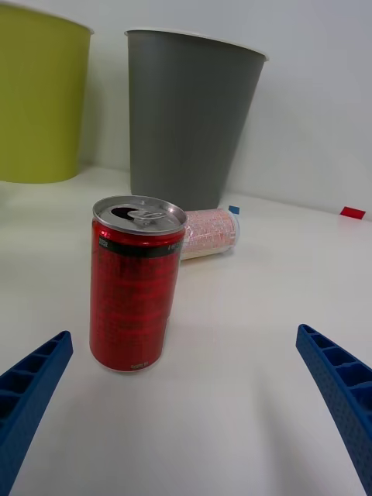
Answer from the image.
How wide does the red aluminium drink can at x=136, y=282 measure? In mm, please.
48 mm

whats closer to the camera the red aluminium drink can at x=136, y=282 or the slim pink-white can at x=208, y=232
The red aluminium drink can

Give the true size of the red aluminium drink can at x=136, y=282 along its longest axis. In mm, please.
113 mm

